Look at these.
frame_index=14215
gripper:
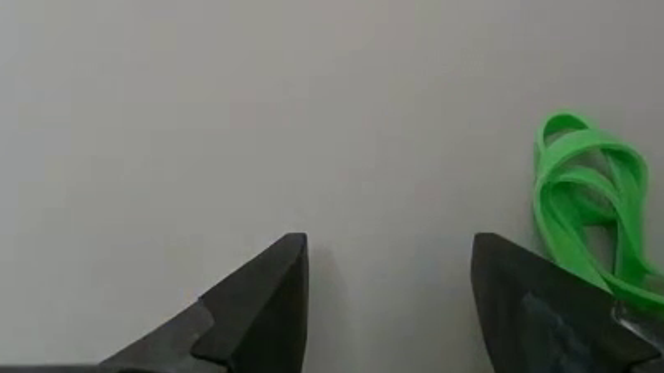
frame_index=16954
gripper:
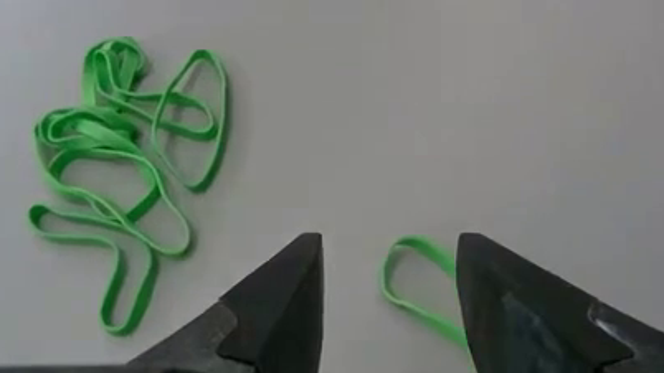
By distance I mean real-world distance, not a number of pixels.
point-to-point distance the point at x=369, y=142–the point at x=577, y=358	17.6 centimetres
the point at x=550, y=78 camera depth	24.7 centimetres
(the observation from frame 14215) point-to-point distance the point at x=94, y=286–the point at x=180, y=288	2.0 centimetres
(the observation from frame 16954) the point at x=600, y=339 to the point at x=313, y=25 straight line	23.6 centimetres
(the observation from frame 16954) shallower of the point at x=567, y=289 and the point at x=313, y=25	the point at x=567, y=289
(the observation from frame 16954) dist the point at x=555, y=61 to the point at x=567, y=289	20.3 centimetres
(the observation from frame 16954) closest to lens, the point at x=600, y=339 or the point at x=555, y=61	the point at x=600, y=339
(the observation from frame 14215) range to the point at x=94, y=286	12.3 centimetres
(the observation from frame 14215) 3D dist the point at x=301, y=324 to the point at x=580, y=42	10.3 centimetres
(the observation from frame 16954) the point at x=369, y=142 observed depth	23.2 centimetres
